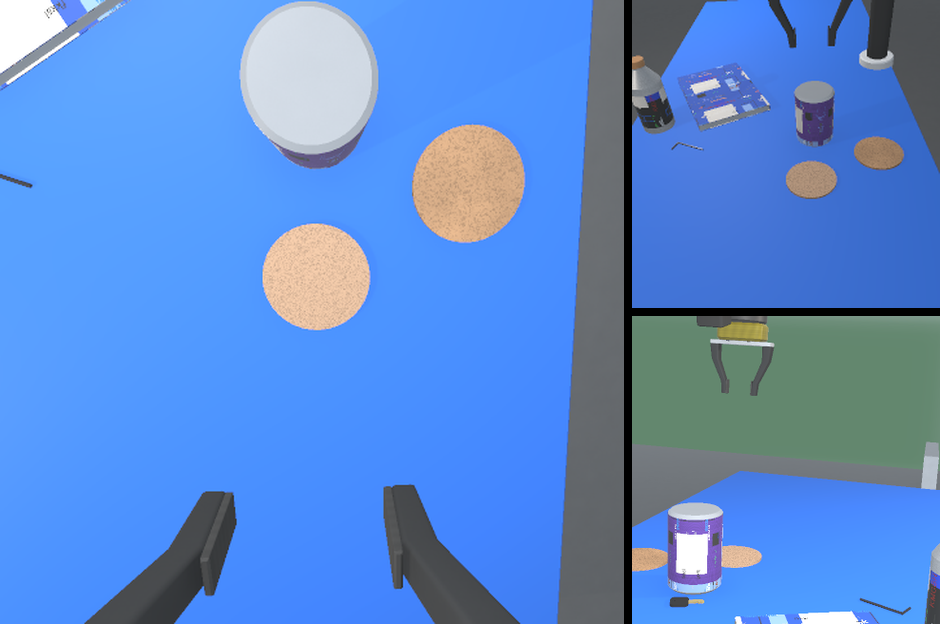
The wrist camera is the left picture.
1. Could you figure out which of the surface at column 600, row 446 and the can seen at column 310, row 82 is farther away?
surface at column 600, row 446
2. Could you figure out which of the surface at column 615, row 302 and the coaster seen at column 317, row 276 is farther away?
surface at column 615, row 302
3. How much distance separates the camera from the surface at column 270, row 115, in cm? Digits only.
22.6
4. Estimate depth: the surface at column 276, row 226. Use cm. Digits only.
34.9
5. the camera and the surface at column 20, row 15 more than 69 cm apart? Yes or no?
No.
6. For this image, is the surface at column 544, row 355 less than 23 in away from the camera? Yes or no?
Yes.
